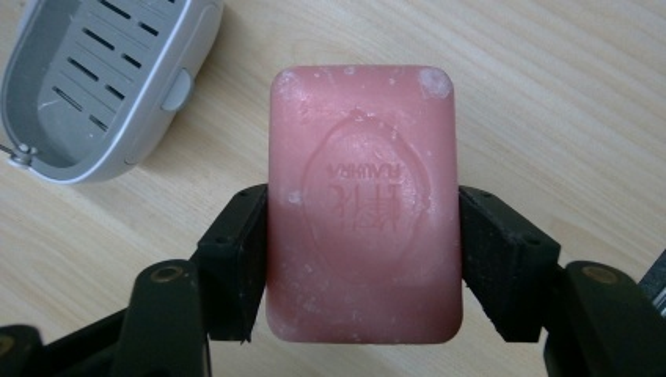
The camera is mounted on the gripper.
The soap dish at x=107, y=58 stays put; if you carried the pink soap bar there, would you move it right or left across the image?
left

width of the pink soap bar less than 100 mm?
yes

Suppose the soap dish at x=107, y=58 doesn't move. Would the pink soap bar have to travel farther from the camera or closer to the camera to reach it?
farther

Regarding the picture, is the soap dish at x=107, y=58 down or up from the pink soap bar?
up

